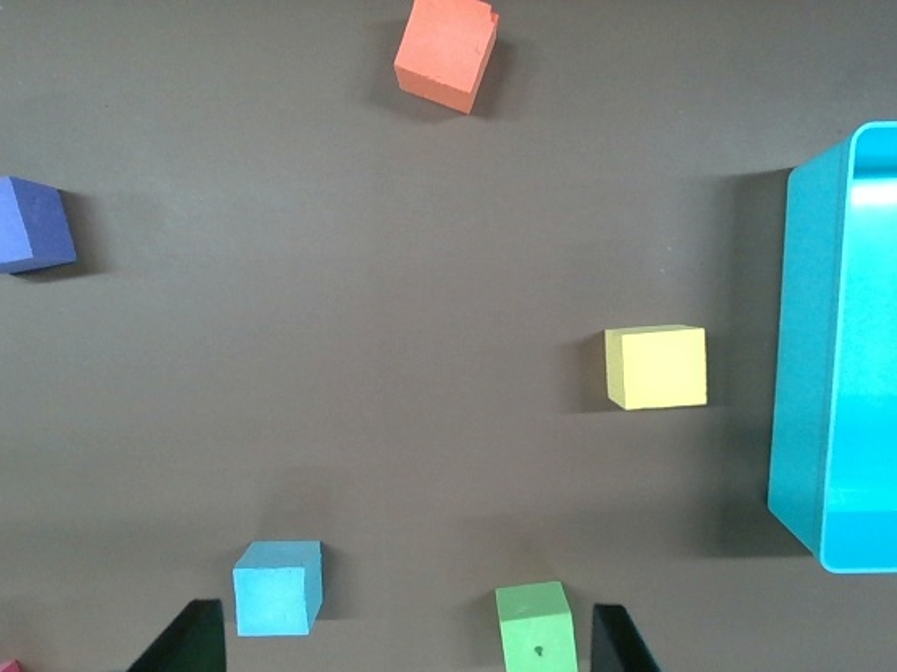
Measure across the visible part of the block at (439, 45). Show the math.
Physical span ≈ 6.3 cm
Endpoints: (404, 34), (487, 62)
Span in pixels = √((487 - 404)² + (62 - 34)²) = 88 px
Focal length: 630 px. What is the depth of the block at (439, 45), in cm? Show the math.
Distance = focal length · physical span / span in pixels = 630 · 6.3 / 88 = 45.1 cm
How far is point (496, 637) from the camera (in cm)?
58.2
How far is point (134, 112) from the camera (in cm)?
51.2
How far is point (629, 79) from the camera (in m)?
0.506
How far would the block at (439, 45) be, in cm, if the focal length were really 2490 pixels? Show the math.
Distance = focal length · physical span / span in pixels = 2490 · 6.3 / 88 = 178.3 cm
